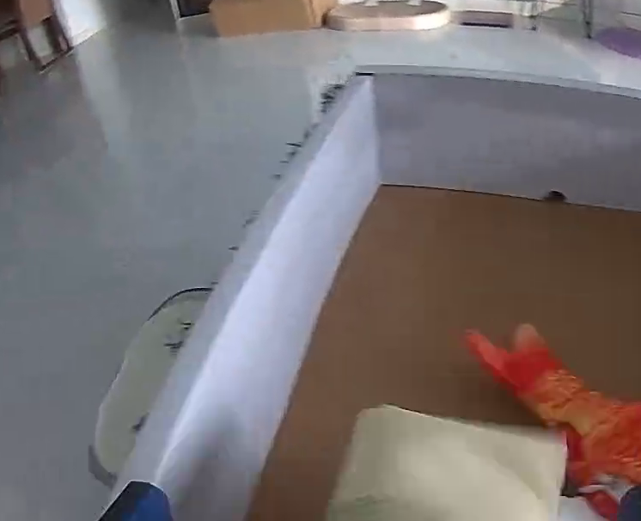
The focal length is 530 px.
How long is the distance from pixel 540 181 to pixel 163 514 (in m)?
0.369

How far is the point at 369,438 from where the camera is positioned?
0.549ft

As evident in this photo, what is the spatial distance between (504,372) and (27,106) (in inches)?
135.50

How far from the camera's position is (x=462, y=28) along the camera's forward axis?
2349mm

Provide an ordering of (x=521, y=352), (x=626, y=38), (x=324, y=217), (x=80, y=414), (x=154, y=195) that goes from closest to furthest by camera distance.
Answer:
(x=521, y=352) < (x=324, y=217) < (x=80, y=414) < (x=154, y=195) < (x=626, y=38)

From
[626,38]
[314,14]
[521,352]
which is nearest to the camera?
[521,352]

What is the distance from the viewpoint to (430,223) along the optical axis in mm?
390

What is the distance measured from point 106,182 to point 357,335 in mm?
1803

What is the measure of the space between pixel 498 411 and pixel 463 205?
0.614 ft

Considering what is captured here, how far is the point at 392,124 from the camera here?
0.399 meters

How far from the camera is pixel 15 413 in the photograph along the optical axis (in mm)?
1171

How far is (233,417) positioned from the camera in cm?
21.9

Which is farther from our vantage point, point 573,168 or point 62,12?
point 62,12

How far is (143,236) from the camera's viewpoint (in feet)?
5.161

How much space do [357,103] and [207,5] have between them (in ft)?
10.241

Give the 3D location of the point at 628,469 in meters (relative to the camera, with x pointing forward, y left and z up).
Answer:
(0.172, -0.122, -0.081)

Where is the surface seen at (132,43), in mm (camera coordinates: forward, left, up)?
(3260, 1306, 1503)

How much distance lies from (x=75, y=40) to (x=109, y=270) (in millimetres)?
3085

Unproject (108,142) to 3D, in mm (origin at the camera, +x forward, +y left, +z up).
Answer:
(2126, 918, 526)

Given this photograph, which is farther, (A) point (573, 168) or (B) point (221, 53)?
(B) point (221, 53)

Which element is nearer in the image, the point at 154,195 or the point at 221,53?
the point at 154,195

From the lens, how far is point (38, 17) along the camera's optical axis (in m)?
3.214

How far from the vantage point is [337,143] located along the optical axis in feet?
1.099
